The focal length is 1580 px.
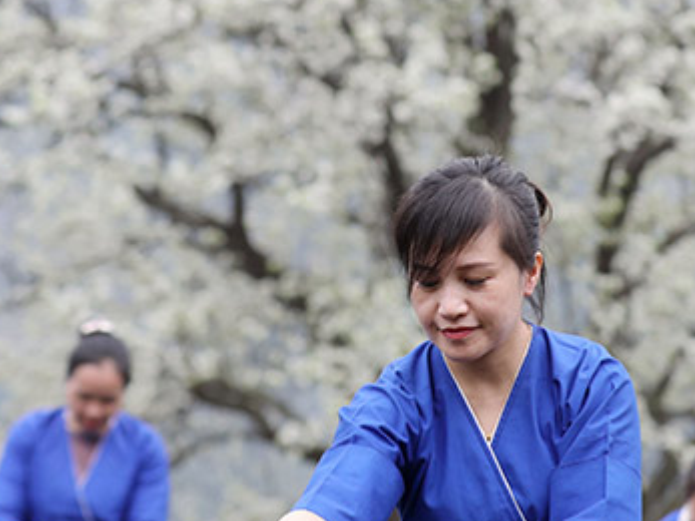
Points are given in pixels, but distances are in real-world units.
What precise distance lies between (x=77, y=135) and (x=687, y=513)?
20.4 feet

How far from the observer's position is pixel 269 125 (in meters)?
11.8

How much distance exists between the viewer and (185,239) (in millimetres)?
12576

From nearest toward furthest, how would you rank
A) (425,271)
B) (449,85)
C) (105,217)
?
(425,271)
(449,85)
(105,217)

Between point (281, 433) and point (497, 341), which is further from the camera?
point (281, 433)

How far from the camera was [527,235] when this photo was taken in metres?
3.45

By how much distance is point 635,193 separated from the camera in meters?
11.9

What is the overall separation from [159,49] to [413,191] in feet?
26.3

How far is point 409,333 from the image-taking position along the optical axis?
35.5ft

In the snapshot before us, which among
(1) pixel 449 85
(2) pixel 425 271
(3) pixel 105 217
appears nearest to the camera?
(2) pixel 425 271

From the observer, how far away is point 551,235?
11821 millimetres

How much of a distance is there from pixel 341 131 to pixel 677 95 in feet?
7.91

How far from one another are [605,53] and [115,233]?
4097 millimetres

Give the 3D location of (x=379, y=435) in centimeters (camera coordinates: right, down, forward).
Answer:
(7, 39, 352)

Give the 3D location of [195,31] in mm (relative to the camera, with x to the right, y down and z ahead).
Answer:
(-1096, -1652, 11415)

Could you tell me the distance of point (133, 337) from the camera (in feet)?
38.5

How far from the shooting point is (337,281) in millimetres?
12024

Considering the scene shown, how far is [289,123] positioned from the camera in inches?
463

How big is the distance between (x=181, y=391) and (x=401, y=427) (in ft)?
30.3

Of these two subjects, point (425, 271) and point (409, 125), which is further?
point (409, 125)

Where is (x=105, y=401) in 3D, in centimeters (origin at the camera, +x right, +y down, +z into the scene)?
(-109, 64, 714)

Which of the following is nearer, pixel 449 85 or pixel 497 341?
pixel 497 341

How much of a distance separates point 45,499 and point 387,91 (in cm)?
449
